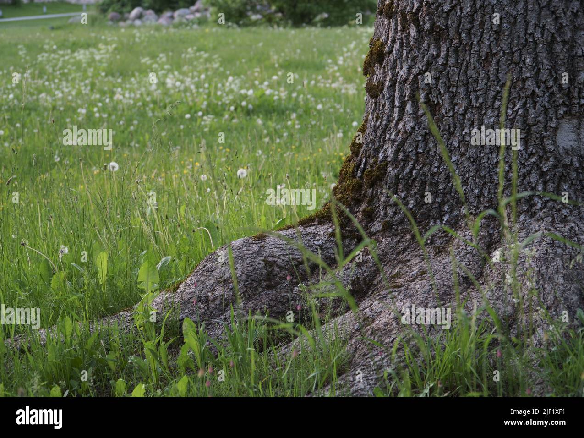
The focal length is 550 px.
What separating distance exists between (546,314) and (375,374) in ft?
2.43

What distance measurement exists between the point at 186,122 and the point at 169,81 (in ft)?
4.47

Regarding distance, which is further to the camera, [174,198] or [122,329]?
[174,198]

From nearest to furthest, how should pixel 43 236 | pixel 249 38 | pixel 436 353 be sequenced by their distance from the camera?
pixel 436 353, pixel 43 236, pixel 249 38

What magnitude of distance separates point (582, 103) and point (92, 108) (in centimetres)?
819

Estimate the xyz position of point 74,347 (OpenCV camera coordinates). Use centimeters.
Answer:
(-105, 62, 263)

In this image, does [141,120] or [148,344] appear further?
[141,120]

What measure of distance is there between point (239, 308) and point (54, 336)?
927 millimetres

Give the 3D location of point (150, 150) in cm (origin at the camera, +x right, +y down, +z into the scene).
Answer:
(-93, -44, 357)

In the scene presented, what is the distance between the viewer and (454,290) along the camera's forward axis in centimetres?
257

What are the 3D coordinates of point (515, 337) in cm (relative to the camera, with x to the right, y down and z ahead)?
(97, 51, 237)

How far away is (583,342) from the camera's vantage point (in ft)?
7.27

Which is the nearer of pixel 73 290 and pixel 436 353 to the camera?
pixel 436 353

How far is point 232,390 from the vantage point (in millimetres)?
2281

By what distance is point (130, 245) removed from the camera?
11.8 ft

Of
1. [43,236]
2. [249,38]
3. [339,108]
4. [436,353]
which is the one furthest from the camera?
[249,38]

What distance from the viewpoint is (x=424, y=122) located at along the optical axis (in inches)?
108

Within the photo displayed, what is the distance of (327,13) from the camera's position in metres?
24.3

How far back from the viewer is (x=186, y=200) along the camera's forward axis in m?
4.06

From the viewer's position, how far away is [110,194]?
3997 mm

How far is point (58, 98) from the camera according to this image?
966 centimetres

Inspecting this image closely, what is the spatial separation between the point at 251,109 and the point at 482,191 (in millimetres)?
6242

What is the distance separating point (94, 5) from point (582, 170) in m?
31.3
